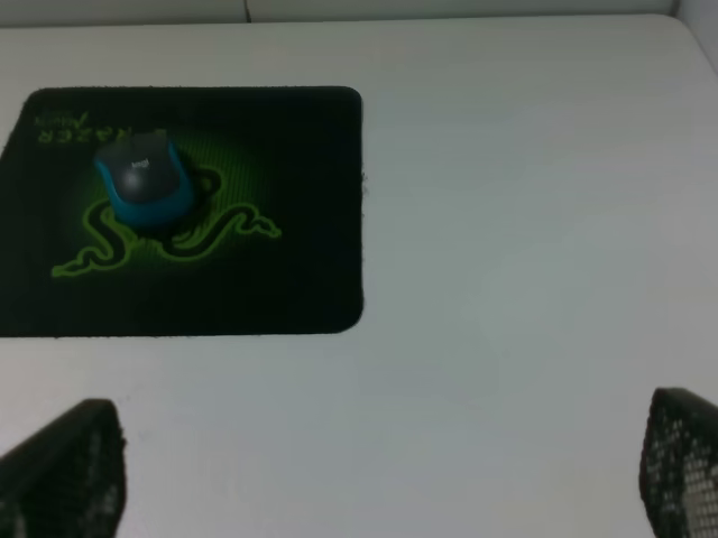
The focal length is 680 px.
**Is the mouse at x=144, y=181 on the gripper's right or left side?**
Left.

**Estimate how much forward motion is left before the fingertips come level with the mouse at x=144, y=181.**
Roughly 34.6 centimeters.

